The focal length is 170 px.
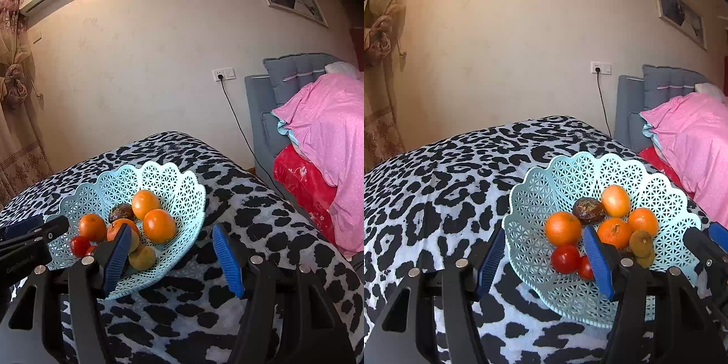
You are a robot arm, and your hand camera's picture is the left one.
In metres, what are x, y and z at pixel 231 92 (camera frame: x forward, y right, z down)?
(1.154, 0.385, -0.681)

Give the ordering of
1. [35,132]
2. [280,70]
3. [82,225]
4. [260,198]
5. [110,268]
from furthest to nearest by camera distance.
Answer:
[35,132]
[280,70]
[260,198]
[82,225]
[110,268]

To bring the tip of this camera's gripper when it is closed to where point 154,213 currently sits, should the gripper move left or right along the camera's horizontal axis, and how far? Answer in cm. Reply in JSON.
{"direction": "left", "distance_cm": 2.4}

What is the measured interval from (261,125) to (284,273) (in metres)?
1.307

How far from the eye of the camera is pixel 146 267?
0.157 meters

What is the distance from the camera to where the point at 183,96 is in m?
1.120

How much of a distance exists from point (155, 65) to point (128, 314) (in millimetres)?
1277

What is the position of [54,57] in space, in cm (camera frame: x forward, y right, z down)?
(76.0, -93.7, -95.6)

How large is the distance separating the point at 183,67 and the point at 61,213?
3.929ft

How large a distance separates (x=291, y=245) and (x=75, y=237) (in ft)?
0.822

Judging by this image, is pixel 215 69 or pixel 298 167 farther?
pixel 215 69

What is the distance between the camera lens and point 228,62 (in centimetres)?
104.3

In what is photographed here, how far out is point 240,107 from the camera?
1.215m

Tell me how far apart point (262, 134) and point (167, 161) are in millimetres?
1085

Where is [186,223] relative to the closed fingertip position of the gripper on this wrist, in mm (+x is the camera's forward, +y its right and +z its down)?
(62, 13, 10)

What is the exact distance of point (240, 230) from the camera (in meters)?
0.187

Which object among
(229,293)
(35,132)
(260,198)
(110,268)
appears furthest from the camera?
(35,132)

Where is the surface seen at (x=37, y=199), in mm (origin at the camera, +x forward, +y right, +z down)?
(364, -413, 51)

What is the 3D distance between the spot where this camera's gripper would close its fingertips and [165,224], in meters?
0.055

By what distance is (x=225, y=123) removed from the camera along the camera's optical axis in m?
1.254

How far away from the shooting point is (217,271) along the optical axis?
0.494 ft

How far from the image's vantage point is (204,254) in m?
0.172

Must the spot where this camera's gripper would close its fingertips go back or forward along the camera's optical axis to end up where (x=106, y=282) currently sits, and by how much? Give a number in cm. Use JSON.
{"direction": "back", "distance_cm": 6.6}

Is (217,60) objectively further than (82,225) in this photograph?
Yes

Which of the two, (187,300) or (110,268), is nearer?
(110,268)

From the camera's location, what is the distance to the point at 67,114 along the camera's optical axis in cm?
100.4

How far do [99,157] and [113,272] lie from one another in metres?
0.502
